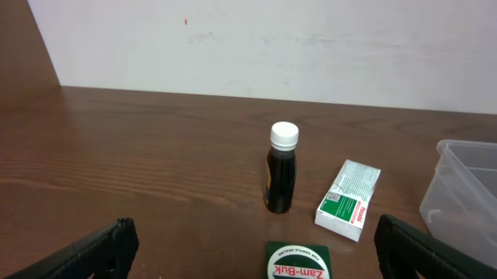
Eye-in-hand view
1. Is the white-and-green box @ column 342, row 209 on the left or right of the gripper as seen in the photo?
Right.
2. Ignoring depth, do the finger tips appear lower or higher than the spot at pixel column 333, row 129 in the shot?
Lower.
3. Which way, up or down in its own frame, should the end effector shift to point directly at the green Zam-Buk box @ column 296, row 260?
Down.
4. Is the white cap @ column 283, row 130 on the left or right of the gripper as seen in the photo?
Right.
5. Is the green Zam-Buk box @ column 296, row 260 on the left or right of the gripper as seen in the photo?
Right.
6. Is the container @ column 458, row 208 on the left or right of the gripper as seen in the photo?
Right.
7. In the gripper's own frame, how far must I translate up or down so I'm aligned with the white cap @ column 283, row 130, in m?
0.036 metres down.
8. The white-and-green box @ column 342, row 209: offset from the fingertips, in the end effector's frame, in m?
0.106 metres to the right; 0.125 metres down; 0.152 metres forward.
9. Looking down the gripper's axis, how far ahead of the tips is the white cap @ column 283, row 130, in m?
0.173 metres.
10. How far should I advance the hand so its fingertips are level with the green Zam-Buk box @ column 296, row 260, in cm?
9.1 centimetres.
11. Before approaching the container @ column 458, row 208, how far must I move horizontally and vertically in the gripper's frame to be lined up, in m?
0.210 metres to the right; 0.101 metres down.
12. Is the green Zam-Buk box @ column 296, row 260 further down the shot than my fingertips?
Yes.
